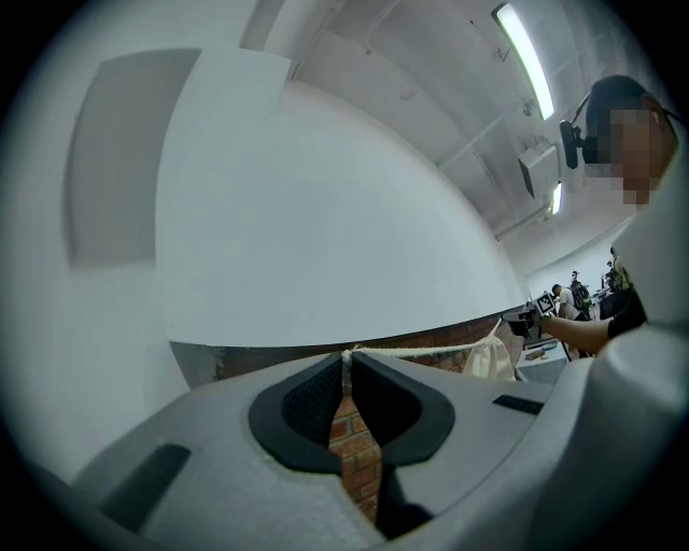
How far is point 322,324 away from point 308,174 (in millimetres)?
347

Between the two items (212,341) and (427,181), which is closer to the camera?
(212,341)

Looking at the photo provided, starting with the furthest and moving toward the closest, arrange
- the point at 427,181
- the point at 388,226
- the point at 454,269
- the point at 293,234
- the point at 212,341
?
the point at 427,181, the point at 454,269, the point at 388,226, the point at 293,234, the point at 212,341

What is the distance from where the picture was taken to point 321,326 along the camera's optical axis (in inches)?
9.51

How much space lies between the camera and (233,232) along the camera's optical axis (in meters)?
0.22

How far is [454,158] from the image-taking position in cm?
147.8

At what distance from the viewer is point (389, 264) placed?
38.1 centimetres

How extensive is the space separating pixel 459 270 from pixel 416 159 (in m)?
1.05

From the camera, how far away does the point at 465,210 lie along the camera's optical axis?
1390mm

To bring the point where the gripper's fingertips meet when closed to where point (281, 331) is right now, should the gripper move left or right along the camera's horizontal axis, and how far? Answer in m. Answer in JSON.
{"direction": "left", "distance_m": 0.096}

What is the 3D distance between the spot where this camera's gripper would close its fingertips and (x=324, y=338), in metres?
0.14

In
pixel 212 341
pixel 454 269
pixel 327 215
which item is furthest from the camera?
pixel 454 269

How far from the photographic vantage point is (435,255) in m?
0.54

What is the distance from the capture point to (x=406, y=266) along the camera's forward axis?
0.41 meters

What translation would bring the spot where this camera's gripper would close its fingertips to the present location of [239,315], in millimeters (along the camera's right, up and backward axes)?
(-146, -4, -79)

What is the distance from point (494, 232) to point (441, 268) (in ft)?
11.37

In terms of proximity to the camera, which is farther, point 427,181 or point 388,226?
point 427,181

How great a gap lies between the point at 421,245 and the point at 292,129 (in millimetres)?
575

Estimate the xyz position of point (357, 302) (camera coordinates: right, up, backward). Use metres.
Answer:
(0.023, -0.056, -0.293)

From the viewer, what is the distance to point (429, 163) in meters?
1.43

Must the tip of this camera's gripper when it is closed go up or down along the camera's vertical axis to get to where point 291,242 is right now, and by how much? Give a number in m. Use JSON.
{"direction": "up", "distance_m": 0.105}

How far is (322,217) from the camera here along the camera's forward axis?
12.96 inches

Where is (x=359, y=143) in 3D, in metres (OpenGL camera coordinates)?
(0.063, 0.586, -0.627)

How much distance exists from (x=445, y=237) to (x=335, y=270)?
2.085ft

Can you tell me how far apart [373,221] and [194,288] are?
0.40 metres

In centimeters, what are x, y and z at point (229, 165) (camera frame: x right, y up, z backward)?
(-23.7, 22.1, -25.8)

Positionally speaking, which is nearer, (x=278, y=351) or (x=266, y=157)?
(x=278, y=351)
